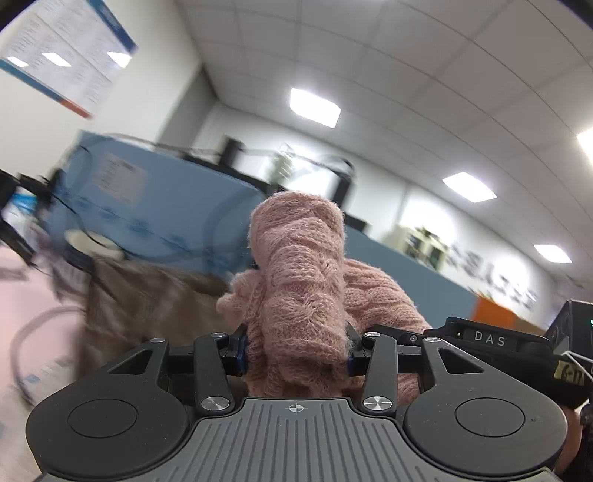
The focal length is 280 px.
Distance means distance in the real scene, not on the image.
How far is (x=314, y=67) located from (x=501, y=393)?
2900 millimetres

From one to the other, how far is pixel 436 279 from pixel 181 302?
0.471 metres

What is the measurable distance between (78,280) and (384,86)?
2.678 m

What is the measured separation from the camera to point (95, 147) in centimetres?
43.0

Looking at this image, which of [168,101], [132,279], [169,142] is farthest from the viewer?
[169,142]

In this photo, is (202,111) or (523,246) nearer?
(202,111)

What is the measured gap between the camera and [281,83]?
279.9cm

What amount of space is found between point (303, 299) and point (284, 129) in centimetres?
434.0

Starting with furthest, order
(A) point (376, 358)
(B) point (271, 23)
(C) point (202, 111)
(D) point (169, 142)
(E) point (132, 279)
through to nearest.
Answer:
(C) point (202, 111), (D) point (169, 142), (B) point (271, 23), (E) point (132, 279), (A) point (376, 358)

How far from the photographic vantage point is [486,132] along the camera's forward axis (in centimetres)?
197.1

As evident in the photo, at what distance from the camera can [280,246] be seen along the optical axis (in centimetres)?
12.9

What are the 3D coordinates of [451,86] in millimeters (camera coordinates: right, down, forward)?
(1250, -1372, 1673)

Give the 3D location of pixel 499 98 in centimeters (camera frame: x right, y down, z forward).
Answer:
(157.2, -123.0, 146.3)

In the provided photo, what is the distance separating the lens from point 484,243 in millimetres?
4018

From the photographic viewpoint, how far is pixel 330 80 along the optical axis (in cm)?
239.1

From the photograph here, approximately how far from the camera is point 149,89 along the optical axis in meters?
2.114

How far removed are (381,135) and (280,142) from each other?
5.189 feet

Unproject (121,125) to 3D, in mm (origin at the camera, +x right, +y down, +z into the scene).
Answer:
(-1666, -1225, 2012)

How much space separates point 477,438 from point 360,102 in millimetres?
3119

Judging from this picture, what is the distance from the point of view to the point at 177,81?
8.099 feet

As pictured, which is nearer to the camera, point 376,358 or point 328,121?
point 376,358

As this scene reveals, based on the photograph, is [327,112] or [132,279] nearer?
[132,279]

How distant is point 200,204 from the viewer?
43.2cm
